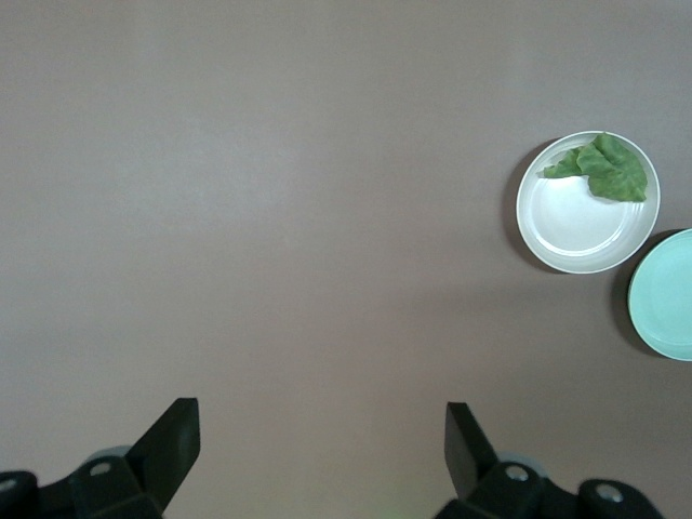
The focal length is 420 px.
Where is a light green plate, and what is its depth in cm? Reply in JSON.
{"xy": [662, 280], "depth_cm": 60.7}
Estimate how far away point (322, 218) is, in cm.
61.5
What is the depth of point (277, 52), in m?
0.583
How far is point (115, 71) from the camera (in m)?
0.591
